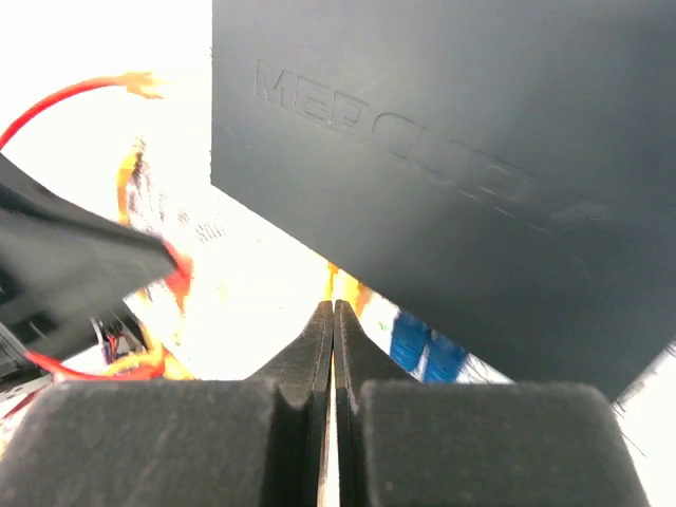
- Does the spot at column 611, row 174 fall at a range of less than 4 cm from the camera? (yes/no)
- no
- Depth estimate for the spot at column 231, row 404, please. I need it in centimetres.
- In camera coordinates, the spot at column 231, row 404 has a depth of 3.3 cm.
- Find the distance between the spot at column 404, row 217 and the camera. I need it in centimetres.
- The estimated depth of the spot at column 404, row 217 from the camera is 11.9 cm.
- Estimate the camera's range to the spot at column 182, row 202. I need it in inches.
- Along the camera's viewing axis, the spot at column 182, row 202 is 9.7 in out.
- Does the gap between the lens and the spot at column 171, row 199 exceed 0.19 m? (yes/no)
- yes
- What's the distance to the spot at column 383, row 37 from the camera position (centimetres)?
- The spot at column 383, row 37 appears at a camera distance of 10.4 cm.
